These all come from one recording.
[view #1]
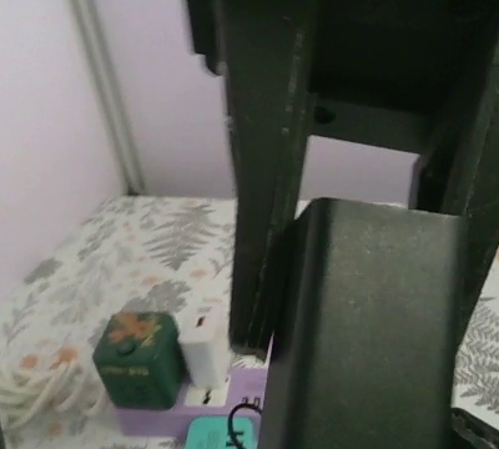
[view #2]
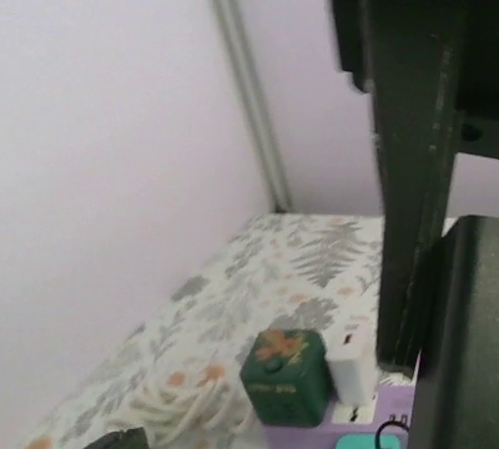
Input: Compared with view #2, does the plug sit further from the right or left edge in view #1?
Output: Right.
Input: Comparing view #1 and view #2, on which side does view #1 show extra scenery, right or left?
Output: Right.
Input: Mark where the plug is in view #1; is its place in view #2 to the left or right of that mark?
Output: Right.
